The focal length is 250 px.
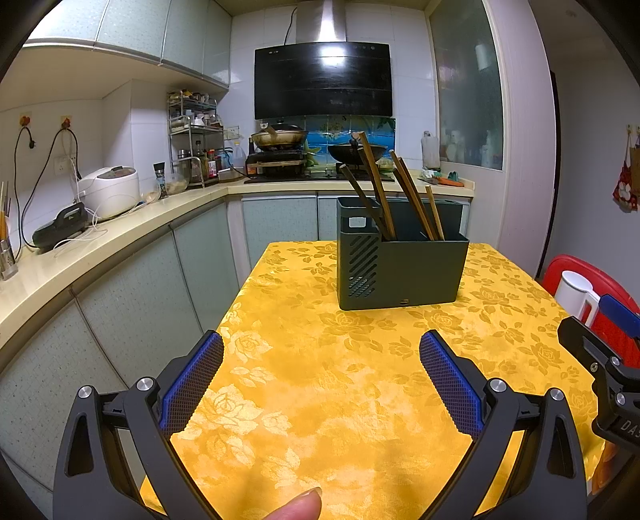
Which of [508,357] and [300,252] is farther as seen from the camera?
[300,252]

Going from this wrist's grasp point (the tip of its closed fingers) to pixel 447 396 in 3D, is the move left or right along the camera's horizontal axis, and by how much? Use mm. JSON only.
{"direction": "right", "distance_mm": 49}

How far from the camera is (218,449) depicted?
17.2 cm

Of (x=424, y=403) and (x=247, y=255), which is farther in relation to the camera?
(x=247, y=255)

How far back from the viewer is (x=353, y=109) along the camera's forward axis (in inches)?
48.98

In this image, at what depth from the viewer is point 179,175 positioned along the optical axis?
1169 mm

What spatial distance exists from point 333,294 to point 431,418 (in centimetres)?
26.8

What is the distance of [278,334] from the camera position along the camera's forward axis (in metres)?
0.335

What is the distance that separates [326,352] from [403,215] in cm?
22.9

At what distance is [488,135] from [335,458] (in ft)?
3.927

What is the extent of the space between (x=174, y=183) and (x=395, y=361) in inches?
49.84

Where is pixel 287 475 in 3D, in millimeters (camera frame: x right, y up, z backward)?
(-28, -181, -154)

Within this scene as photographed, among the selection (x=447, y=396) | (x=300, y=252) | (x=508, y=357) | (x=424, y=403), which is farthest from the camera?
(x=300, y=252)

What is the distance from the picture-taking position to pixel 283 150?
3.856 ft

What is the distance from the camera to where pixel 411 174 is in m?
1.442

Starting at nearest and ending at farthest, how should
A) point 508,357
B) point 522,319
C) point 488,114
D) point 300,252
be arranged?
point 508,357, point 522,319, point 300,252, point 488,114

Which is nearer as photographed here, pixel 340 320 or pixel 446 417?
pixel 446 417

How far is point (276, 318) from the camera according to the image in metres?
0.368

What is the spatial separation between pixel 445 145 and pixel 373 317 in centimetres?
141.6

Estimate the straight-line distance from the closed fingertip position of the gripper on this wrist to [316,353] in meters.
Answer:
0.187

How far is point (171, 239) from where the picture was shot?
0.708 metres

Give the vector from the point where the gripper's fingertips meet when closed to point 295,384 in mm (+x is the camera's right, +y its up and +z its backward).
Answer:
(-26, -99, -124)

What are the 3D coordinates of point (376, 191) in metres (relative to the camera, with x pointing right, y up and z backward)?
(0.073, 0.096, -0.302)

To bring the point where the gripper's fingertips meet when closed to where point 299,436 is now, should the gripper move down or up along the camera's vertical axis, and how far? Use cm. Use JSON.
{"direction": "down", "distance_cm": 12.8}

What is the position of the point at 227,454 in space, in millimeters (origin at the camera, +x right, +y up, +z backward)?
(-86, -176, -169)

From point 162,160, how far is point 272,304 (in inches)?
46.19

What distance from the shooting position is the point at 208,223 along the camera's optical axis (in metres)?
0.960
